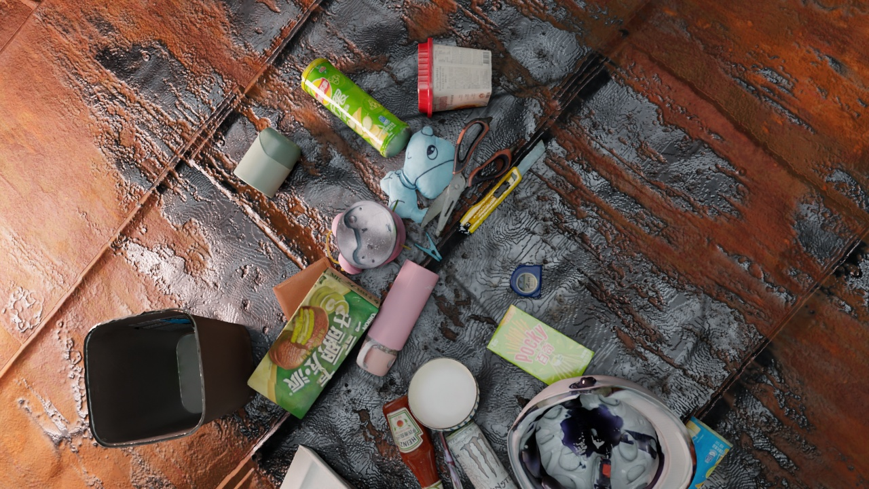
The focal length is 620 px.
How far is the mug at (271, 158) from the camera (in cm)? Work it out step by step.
Opposite edges: (285, 136), (251, 186)
Actual size parallel to the image plane: about 11.1 cm
Size in pixels = sqrt((285 - 251)^2 + (186 - 136)^2) = 60 px
Distance = focal length * actual size / size in pixels = 620 * 11.1 / 60 = 114.7 cm
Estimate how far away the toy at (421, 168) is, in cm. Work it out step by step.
Opposite edges: (445, 139), (394, 210)
Actual size parallel to the image plane: about 15.4 cm
Size in pixels = sqrt((445 - 394)^2 + (210 - 139)^2) = 87 px
Distance = focal length * actual size / size in pixels = 620 * 15.4 / 87 = 109.7 cm
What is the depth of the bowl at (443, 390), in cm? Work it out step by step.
Opposite edges: (443, 357), (443, 431)
Actual size parallel to the image plane: about 12.1 cm
Size in pixels = 431 - 357 = 74 px
Distance = focal length * actual size / size in pixels = 620 * 12.1 / 74 = 101.4 cm
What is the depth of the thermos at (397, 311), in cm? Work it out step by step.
Opposite edges: (422, 267), (368, 372)
Actual size parallel to the image plane: about 20.0 cm
Size in pixels = sqrt((422 - 368)^2 + (372 - 267)^2) = 118 px
Distance = focal length * actual size / size in pixels = 620 * 20.0 / 118 = 105.1 cm
